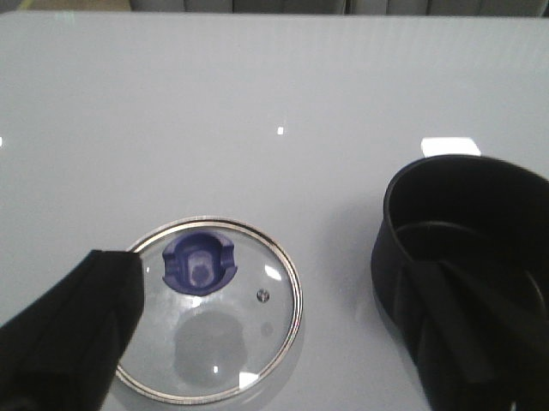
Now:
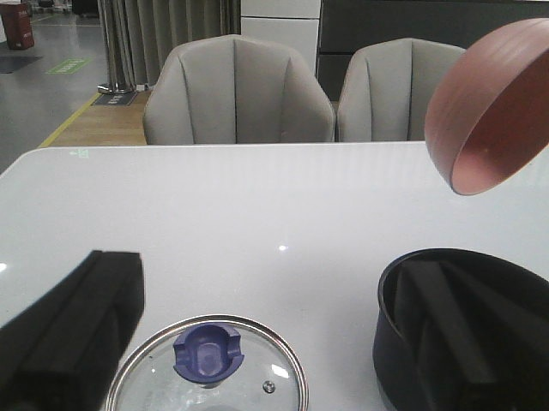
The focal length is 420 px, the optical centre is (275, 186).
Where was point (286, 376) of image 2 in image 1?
[281, 284]
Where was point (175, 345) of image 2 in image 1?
[164, 254]
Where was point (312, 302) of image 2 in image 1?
[311, 205]
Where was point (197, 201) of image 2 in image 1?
[188, 86]
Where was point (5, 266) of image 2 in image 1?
out of view
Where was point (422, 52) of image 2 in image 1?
out of view
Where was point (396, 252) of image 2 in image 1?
[404, 150]
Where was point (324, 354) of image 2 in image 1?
[321, 260]
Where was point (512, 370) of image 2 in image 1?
on the gripper
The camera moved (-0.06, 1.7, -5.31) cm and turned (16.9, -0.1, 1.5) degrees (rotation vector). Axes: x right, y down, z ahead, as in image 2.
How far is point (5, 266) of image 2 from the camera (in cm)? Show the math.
In image 1: out of view, so can't triangulate
Depth ≈ 52.8 cm
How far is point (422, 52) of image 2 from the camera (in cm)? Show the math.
In image 1: out of view, so can't triangulate
Depth ≈ 119.3 cm
